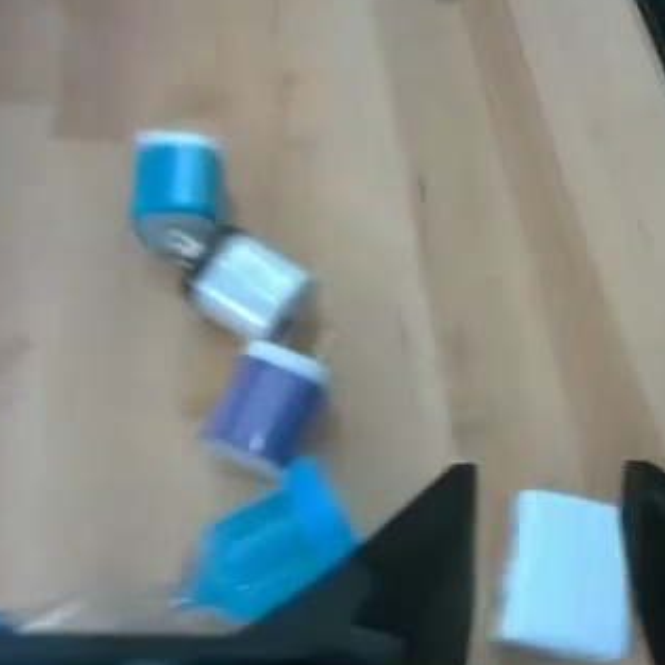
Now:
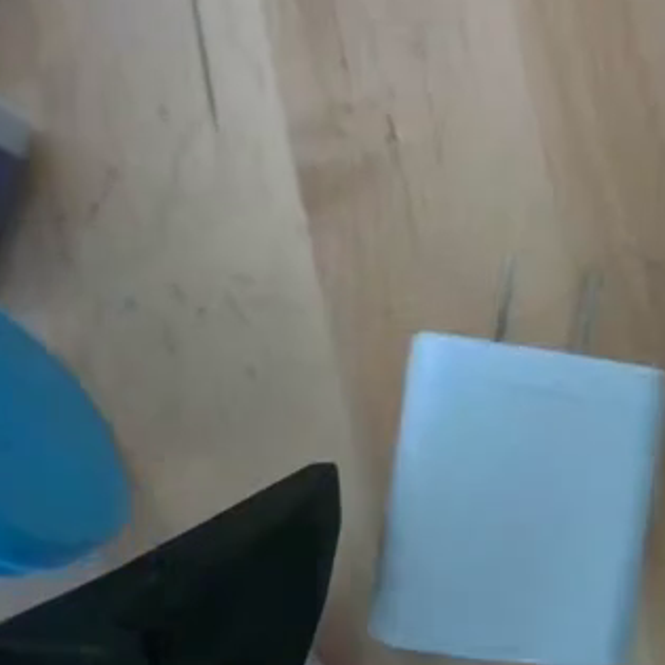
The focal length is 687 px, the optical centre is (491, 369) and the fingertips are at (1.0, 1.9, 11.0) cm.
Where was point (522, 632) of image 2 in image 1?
[574, 626]
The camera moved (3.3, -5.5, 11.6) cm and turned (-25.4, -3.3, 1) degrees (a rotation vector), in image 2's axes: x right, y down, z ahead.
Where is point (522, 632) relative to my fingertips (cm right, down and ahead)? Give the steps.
Match in image 1: (574, 626)
Lens distortion: small
Corrected for the turn = (574, 626) rotated by (25.4, 3.3, -1) degrees = (611, 309)
Parallax in y = 309 - 632 = -323 px
Pixels from centre = 309 - 369 = -60 px
Depth = (focal length × move down - pixels from centre × move ahead) / parallax = (687 × (-5.5) - (-60) × 11.6) / (-323) = (-3778.5 - (-696)) / (-323) = -3082.5 / (-323) = 9.5 cm
Right of the camera = (x - centre x) × depth / focal length = (522 - 491) × 9.5 / 687 = 0.4 cm
Down from the camera = (y - centre y) × depth / focal length = (632 - 369) × 9.5 / 687 = 3.6 cm
Offset = (right, down, depth) - fingertips = (0.4, 3.6, 9.5) - (1.0, 1.9, 11.0) = (-0.6, 1.7, -1.5) cm
Between the fingers? maybe
